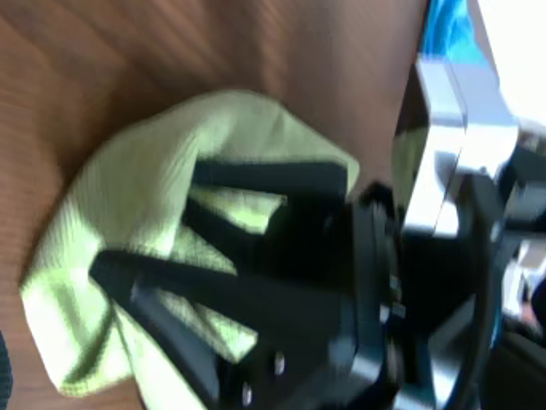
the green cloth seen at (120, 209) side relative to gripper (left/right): left
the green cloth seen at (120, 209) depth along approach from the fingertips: 10.2 centimetres
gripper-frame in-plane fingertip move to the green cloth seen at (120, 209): left by 4.5 centimetres and down by 2.8 centimetres
